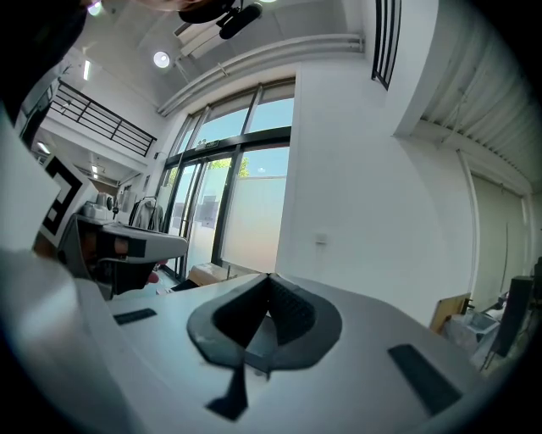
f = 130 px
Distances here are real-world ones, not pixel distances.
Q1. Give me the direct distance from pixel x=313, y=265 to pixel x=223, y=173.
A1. 187.2 cm

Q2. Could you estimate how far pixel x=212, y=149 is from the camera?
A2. 212.1 cm

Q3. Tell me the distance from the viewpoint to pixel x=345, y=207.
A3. 100.6 cm

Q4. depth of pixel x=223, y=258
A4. 162.3 cm

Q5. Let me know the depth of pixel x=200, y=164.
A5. 226.3 cm

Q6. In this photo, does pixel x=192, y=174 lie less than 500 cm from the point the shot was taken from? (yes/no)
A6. Yes

